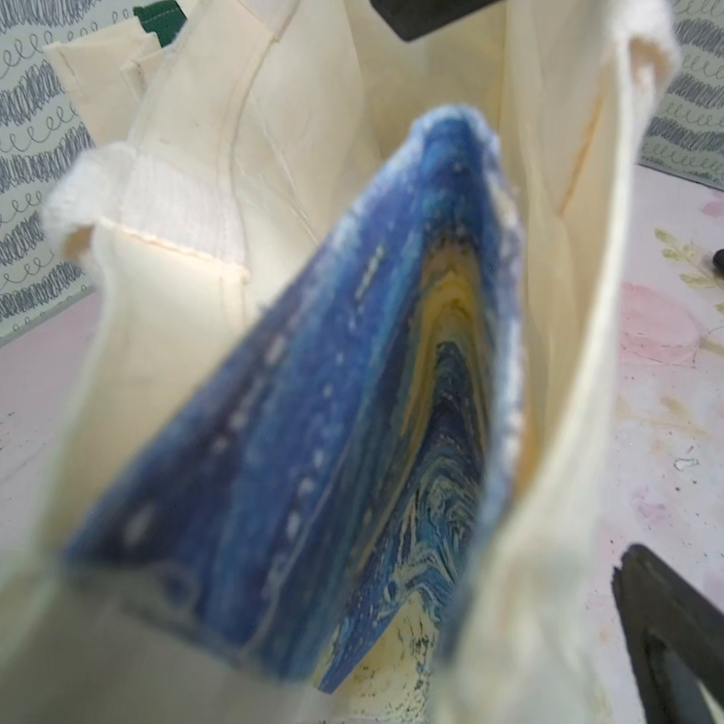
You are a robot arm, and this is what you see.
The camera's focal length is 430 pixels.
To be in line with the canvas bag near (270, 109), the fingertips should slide 2 inches to the left.
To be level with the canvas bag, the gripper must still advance 6 inches.
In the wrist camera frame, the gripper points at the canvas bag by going up.
